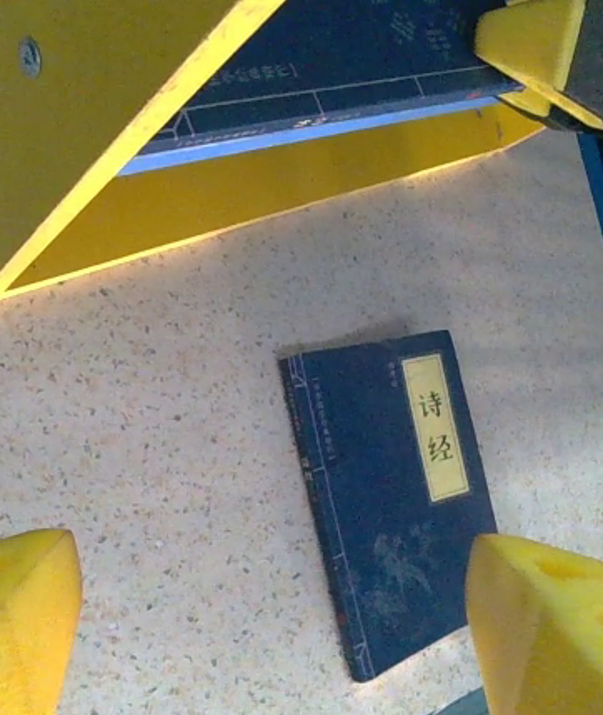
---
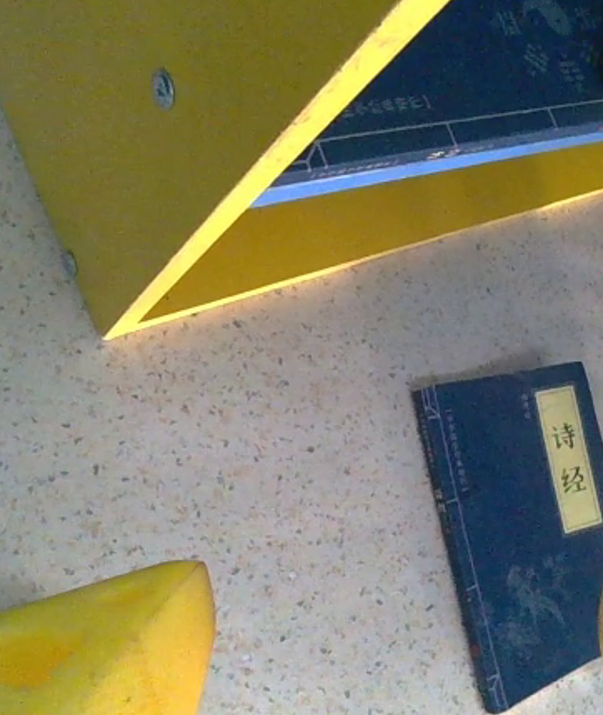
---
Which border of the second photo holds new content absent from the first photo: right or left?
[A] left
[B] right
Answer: A
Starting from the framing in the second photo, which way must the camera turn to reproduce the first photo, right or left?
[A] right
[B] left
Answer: A
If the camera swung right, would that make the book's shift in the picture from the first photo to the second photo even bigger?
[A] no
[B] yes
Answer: A
